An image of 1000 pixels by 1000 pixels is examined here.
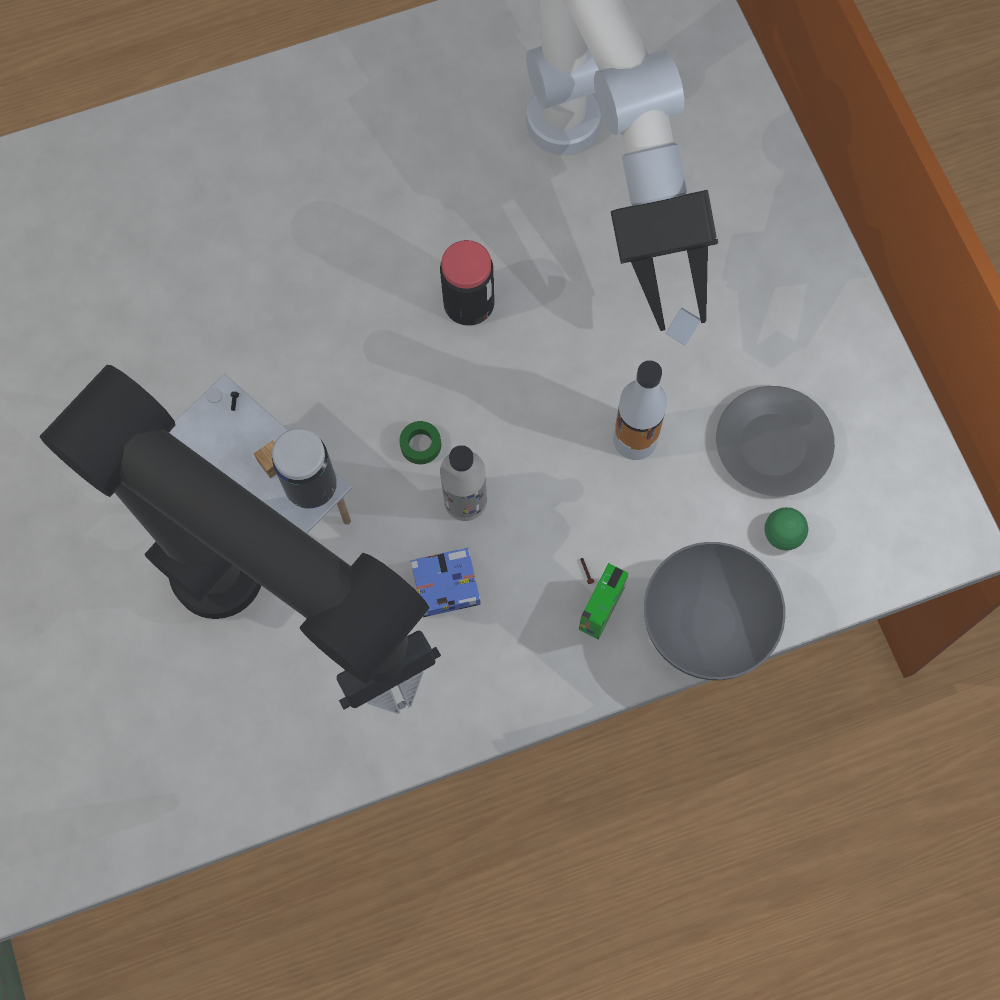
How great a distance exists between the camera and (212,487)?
1484 mm

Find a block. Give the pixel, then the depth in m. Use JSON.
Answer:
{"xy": [683, 326], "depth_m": 1.912}

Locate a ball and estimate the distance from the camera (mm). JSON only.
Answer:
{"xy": [786, 528], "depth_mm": 1922}

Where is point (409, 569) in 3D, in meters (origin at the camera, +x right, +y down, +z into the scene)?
(-0.120, 0.092, 1.967)

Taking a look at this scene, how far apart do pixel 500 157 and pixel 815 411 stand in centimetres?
59.0

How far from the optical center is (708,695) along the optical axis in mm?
2672

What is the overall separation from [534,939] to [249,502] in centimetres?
132.5

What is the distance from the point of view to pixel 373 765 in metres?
1.89

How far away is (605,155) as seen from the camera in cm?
216.3

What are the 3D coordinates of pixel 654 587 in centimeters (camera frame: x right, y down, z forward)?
(19.8, 11.2, 190.5)

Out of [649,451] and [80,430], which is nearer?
[80,430]

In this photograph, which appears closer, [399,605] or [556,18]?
[399,605]

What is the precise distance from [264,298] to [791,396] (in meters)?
0.75

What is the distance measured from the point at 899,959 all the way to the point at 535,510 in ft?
3.70

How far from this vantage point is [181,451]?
1491 mm

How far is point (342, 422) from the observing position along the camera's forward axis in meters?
2.03

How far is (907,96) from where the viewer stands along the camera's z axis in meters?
3.06

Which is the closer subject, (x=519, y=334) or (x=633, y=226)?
(x=633, y=226)

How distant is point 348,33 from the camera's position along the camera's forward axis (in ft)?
7.33
